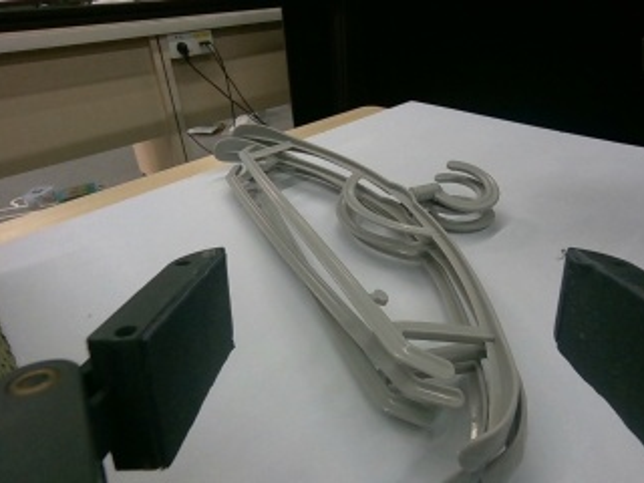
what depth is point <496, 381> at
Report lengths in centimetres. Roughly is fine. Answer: About 22 centimetres
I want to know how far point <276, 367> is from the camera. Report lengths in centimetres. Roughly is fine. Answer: About 27 centimetres
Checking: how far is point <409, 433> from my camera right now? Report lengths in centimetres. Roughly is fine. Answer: About 22 centimetres
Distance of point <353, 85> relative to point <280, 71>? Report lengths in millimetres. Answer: About 302 millimetres
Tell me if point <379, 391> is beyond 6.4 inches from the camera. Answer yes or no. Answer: Yes
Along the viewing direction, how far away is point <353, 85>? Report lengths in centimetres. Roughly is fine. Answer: About 127 centimetres
